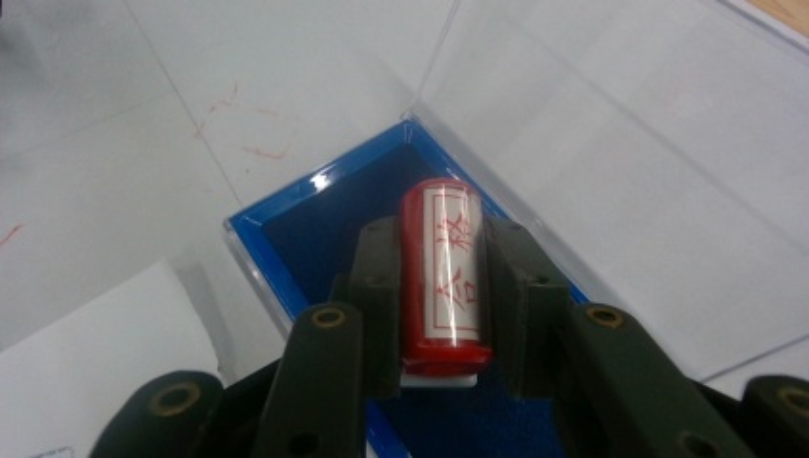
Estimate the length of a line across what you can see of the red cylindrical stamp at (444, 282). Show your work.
Physical size ≈ 4.4 cm
Edges: (442, 179), (447, 374)
Size in pixels = √((447 − 442)² + (374 − 179)²) = 195 px
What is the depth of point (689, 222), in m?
0.169
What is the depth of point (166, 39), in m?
0.211
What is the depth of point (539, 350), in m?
0.075
